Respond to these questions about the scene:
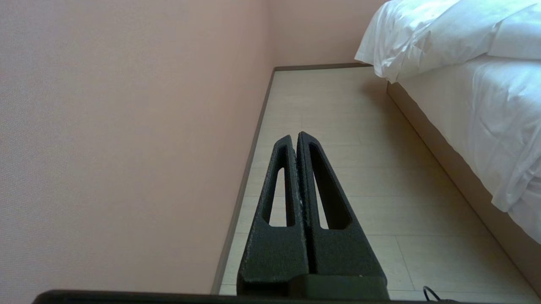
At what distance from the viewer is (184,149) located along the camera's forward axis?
63.1 centimetres

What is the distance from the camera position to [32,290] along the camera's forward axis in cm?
27.3

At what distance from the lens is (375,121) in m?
1.661

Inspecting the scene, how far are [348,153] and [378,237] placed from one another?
54.7cm

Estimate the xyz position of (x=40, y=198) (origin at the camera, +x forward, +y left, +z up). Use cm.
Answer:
(28.3, 24.1, -4.4)

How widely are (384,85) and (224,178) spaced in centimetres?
169.6

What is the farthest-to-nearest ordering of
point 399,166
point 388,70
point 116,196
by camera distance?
point 399,166 → point 388,70 → point 116,196

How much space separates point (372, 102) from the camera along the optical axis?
1903mm

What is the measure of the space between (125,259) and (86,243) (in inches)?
3.52

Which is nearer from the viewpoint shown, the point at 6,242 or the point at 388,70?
the point at 6,242

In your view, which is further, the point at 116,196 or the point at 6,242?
the point at 116,196

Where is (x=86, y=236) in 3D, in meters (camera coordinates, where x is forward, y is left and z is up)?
(0.343, 0.234, -0.101)

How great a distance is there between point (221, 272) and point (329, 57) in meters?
2.308

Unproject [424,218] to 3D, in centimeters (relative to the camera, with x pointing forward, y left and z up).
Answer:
(99.7, -55.1, -22.8)

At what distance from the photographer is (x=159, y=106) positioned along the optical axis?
1.718 feet

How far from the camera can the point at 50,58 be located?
297mm

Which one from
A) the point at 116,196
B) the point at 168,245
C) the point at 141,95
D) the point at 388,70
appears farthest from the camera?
the point at 388,70

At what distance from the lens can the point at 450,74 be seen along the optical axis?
795mm

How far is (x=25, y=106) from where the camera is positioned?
269 mm

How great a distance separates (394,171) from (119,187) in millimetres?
1148

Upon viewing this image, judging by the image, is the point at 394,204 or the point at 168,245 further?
the point at 394,204

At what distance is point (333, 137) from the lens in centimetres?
154.1

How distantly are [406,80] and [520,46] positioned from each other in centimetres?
54.7
